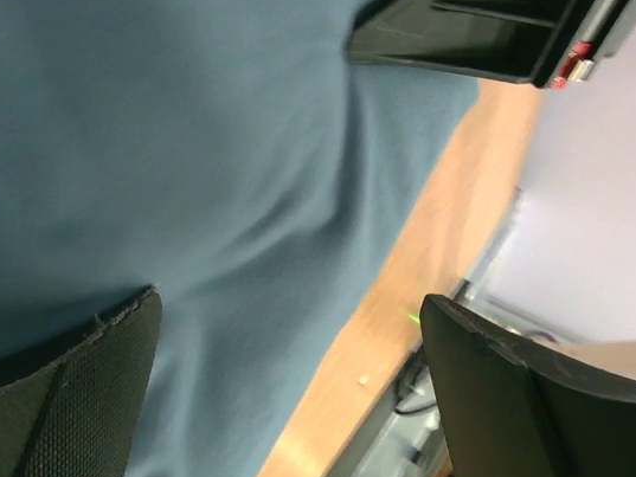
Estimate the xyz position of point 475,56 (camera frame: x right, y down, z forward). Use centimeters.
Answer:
(6.4, -7.4, 19.1)

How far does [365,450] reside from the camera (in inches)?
22.58

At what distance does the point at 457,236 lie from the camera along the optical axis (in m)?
0.52

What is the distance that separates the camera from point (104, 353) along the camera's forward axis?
10.2 centimetres

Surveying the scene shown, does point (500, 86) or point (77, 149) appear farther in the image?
point (500, 86)

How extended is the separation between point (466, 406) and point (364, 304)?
0.809 ft

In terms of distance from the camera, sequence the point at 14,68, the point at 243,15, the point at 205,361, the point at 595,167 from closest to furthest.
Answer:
1. the point at 14,68
2. the point at 243,15
3. the point at 205,361
4. the point at 595,167

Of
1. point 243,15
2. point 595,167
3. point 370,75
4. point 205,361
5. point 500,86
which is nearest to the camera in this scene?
point 243,15

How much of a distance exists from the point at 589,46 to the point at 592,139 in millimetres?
557

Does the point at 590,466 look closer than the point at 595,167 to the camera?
Yes

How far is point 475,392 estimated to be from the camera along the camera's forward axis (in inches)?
4.14

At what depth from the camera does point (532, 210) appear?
2.604 feet

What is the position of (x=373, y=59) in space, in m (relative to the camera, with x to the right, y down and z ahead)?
(0.021, -0.069, 0.180)

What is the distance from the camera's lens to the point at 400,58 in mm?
181

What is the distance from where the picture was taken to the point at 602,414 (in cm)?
6.3

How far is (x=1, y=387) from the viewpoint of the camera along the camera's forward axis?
70mm

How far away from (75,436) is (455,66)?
17.7 centimetres

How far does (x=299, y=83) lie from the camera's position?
6.33 inches

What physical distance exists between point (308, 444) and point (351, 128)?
0.969 ft

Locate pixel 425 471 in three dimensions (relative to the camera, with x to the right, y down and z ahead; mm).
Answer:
(242, 524, 1043)

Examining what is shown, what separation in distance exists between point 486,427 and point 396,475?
3.008 ft

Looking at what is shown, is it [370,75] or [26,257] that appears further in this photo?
[370,75]

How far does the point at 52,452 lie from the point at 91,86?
7.9 cm
